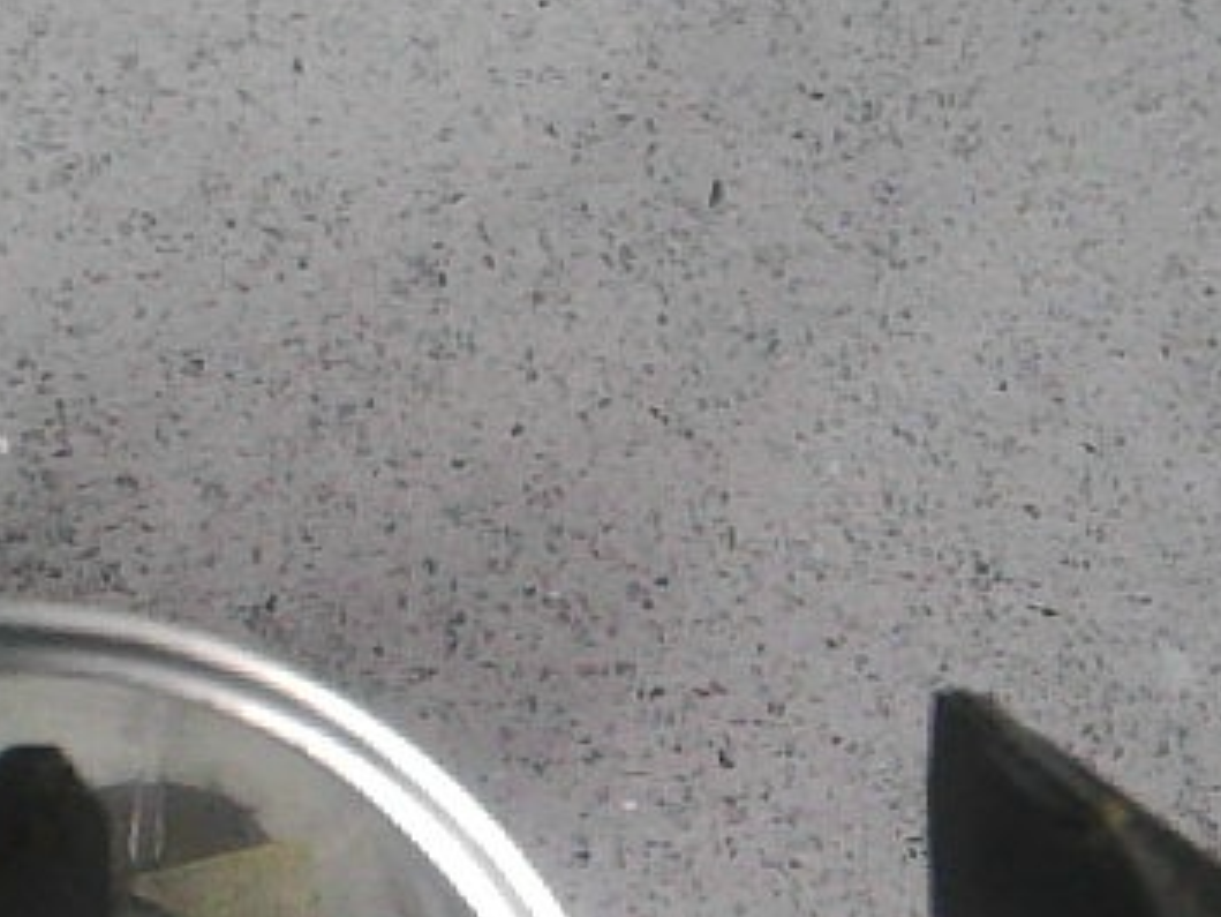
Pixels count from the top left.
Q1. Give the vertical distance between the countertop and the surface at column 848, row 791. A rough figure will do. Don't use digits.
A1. zero millimetres

